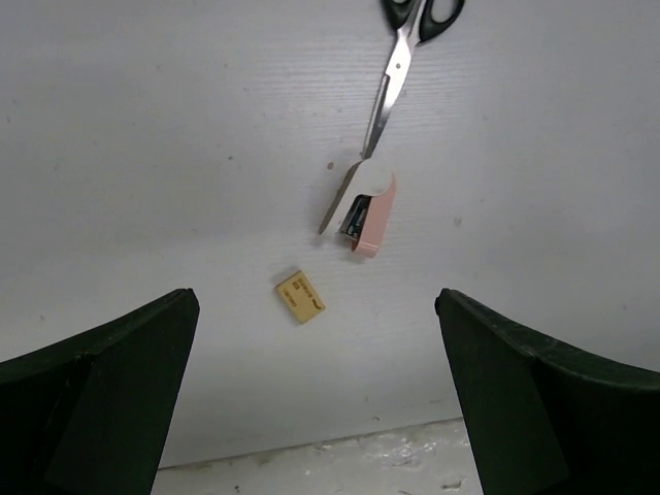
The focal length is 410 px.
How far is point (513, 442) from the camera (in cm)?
9.0
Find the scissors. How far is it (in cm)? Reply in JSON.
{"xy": [414, 23], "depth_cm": 29.0}
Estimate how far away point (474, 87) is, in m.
0.308
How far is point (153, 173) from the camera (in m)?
0.270
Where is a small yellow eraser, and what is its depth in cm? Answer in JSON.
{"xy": [296, 291], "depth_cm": 28.2}
